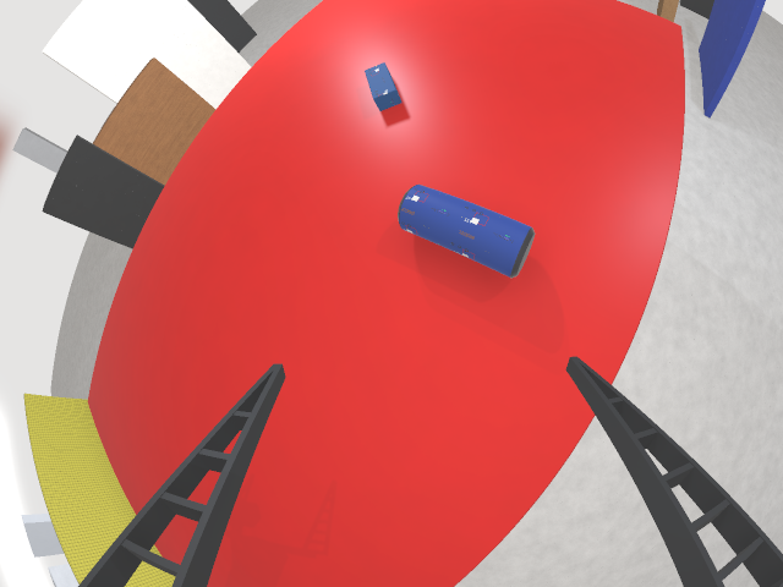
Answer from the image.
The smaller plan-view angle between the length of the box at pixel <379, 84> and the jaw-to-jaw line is 78°.
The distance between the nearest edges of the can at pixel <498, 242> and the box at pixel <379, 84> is 18.4 centimetres.
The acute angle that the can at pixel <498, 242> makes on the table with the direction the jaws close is 31°.
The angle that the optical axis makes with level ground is 66°.
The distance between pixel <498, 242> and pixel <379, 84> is 31.6 centimetres.
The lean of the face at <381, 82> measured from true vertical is 90°.
